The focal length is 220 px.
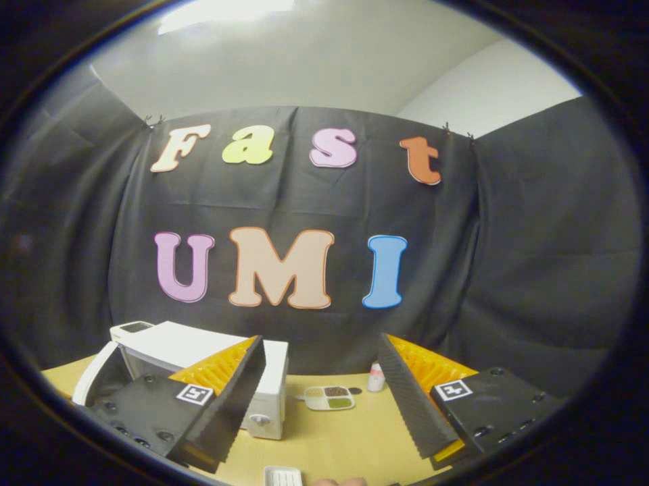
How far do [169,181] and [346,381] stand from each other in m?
1.225

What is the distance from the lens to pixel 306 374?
724 millimetres

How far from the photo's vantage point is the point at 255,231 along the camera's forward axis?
759 mm

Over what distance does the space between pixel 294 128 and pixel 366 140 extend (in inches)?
13.03

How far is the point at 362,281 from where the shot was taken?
785 mm

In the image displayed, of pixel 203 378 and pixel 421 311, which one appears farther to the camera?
pixel 421 311

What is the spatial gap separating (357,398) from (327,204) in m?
0.829

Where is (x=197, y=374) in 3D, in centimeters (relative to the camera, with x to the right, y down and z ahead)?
(-6.5, 7.5, 7.6)

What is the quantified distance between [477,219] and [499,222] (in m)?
0.140

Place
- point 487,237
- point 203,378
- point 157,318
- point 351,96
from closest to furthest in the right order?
point 203,378 → point 157,318 → point 487,237 → point 351,96

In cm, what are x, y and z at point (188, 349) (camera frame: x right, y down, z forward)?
(-34.4, 30.7, 40.7)

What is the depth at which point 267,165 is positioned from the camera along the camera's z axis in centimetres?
80.1

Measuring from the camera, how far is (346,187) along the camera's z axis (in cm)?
82.3

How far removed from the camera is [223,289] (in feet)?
2.373

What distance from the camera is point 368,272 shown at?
79.2 cm

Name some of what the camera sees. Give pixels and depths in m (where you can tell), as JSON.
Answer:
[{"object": "bottle", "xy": [374, 378], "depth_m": 0.625}, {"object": "divided dish", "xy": [329, 399], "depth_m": 0.555}, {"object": "tabletop", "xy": [346, 439]}, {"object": "microwave oven", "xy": [191, 347], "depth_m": 0.422}]

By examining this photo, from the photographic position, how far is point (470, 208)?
841mm

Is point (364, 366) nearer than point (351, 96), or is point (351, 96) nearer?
point (364, 366)
